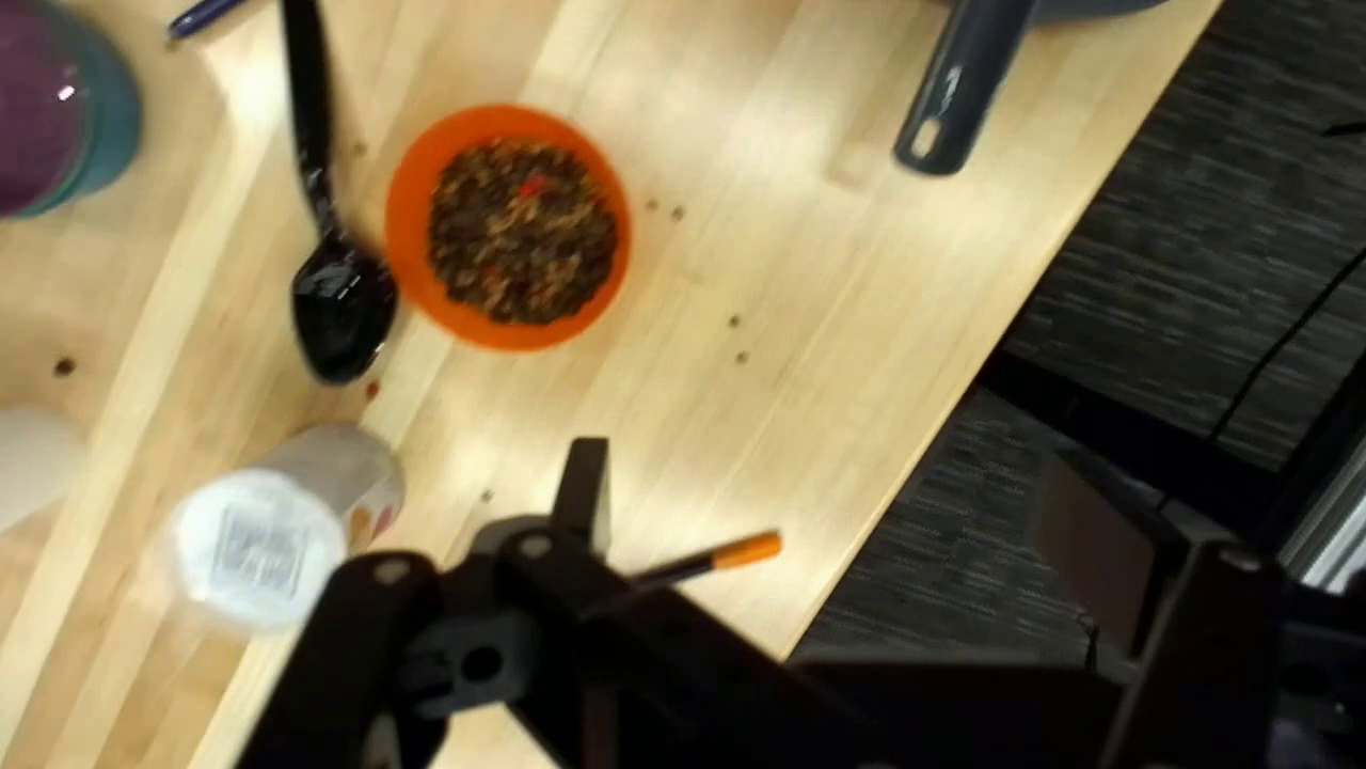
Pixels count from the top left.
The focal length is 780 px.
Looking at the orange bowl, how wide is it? ~121 mm
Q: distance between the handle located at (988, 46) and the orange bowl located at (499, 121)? ~226 mm
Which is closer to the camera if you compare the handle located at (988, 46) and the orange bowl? the handle
